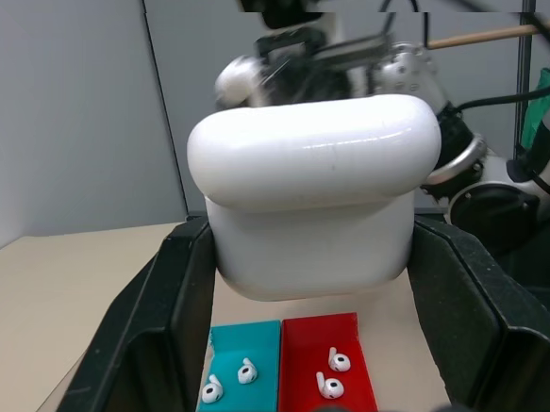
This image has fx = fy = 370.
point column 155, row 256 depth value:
3.1 inches
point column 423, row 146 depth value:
2.9 inches
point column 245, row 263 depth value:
3.5 inches
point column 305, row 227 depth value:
3.4 inches
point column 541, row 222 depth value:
12.1 inches
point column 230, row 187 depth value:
2.9 inches
